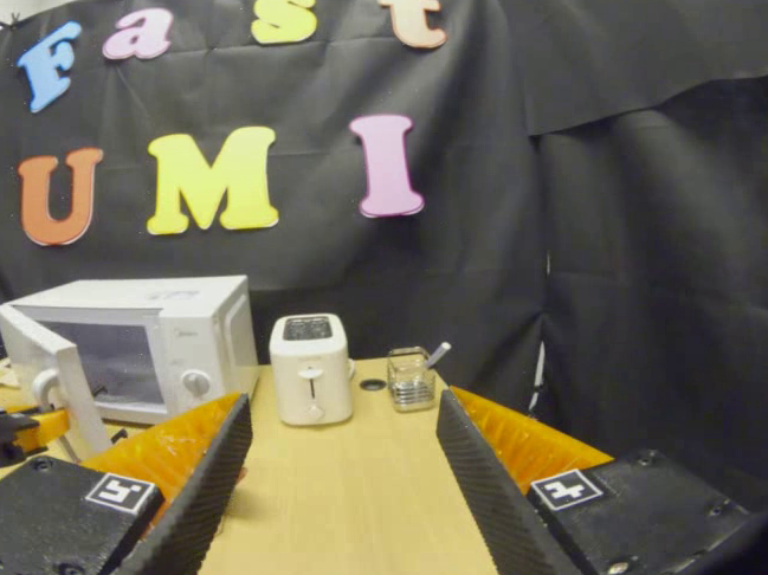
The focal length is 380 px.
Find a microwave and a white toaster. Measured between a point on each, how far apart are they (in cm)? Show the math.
Microwave: pixel (160, 330), depth ≈ 49.3 cm
White toaster: pixel (311, 366), depth ≈ 56.8 cm
Offset in the image plane ≈ 22.7 cm
Depth offset = 56.8 − 49.3 = 7.5 cm
Distance = √(offset in the image plane² + depth offset²) = √(22.7² + 7.5²) = 23.9 cm
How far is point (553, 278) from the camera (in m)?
0.904
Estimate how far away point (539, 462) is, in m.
0.083
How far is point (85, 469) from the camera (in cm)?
6.7
